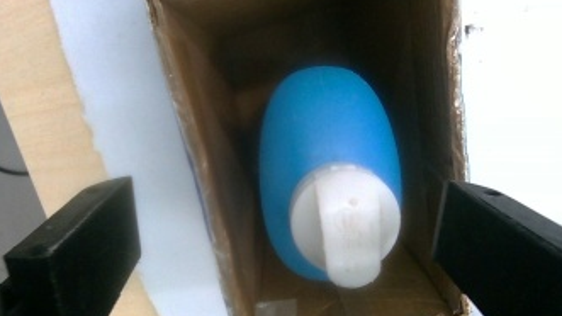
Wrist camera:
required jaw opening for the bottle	50 mm.
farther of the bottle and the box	The box.
